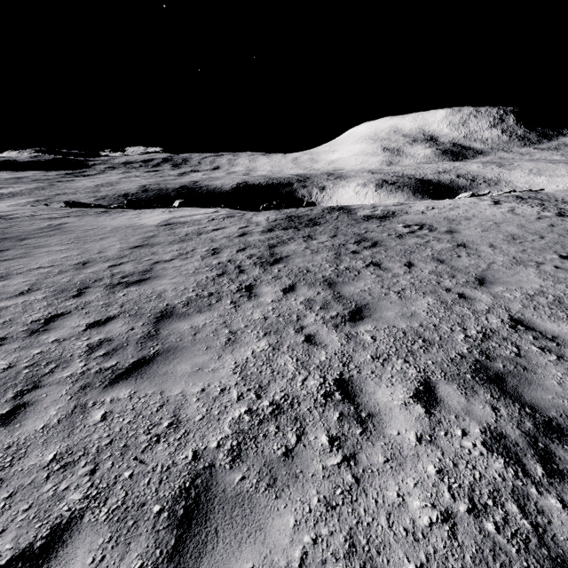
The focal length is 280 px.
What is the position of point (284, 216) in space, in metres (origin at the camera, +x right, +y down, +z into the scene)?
(0.03, -4.10, 17.14)

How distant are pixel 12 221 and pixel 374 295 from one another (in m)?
21.3

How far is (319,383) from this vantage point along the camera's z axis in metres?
3.96

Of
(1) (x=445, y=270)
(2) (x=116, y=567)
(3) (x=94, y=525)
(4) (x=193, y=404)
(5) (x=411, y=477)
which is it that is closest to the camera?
(2) (x=116, y=567)

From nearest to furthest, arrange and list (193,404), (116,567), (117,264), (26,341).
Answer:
1. (116,567)
2. (193,404)
3. (26,341)
4. (117,264)

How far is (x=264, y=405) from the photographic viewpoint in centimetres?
361

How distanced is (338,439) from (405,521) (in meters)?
0.90

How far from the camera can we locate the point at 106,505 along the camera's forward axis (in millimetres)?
2467

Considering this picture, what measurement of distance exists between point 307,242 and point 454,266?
5.20m

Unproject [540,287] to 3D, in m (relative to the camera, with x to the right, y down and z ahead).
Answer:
(6.33, 0.08, 7.00)

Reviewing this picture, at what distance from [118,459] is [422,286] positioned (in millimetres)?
7059

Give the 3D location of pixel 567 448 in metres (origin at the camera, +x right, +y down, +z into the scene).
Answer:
(2.98, 1.73, 2.98)

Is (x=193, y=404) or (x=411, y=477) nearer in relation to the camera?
(x=411, y=477)

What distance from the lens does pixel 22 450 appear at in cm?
296

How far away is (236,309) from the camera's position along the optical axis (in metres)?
6.27

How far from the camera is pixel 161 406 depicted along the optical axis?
357 centimetres

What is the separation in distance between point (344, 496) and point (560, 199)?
28.0 meters

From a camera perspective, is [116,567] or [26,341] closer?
[116,567]

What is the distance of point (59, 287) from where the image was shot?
7.32m

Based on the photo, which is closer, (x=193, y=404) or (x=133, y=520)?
(x=133, y=520)

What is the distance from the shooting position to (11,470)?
2754mm

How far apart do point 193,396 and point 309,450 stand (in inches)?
66.0

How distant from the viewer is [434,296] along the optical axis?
6.69 meters
